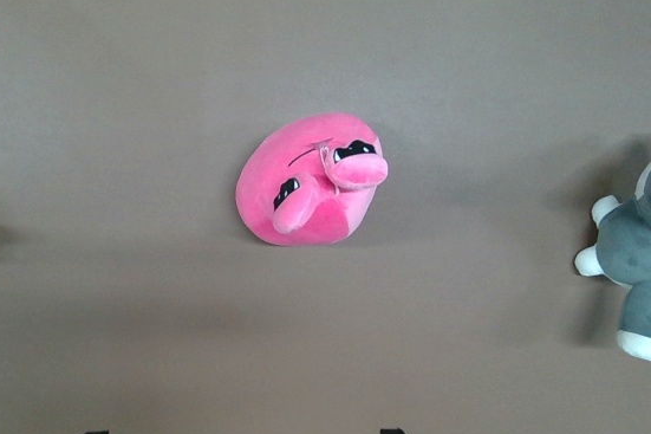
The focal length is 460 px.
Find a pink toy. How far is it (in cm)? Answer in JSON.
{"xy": [305, 188], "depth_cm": 42.8}
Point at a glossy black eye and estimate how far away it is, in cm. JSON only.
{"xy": [358, 147], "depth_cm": 44.1}
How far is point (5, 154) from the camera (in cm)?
62.7
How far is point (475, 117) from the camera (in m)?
0.604
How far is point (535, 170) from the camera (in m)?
0.616
